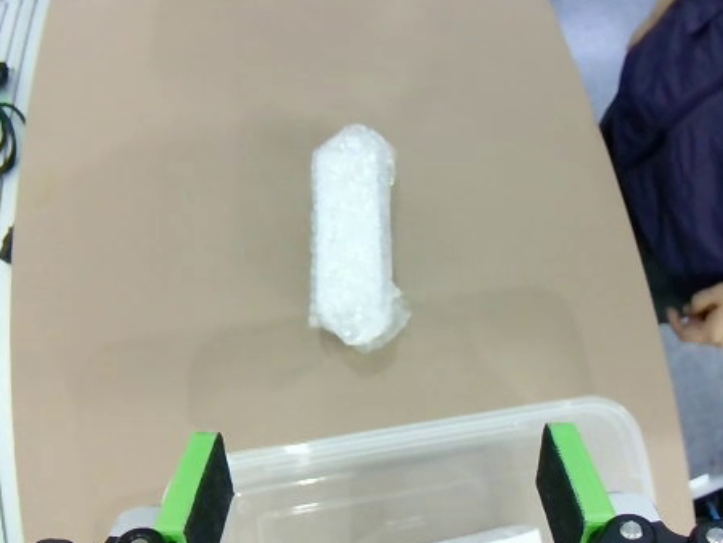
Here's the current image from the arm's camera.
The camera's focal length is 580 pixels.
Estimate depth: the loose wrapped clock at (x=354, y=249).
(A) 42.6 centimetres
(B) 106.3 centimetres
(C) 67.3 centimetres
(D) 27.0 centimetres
A
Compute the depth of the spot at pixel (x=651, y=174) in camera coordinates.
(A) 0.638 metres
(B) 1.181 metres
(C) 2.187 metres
A
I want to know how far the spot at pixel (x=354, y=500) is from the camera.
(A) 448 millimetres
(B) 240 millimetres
A
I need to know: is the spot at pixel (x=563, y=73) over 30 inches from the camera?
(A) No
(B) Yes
A
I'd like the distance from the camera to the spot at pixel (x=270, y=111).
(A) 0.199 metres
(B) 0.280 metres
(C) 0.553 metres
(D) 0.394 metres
C
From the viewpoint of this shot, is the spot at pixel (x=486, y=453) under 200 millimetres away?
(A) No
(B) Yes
A
